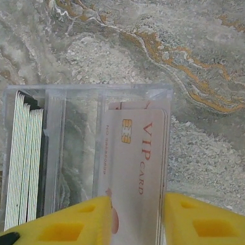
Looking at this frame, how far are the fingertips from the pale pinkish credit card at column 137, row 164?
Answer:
About 0.8 inches
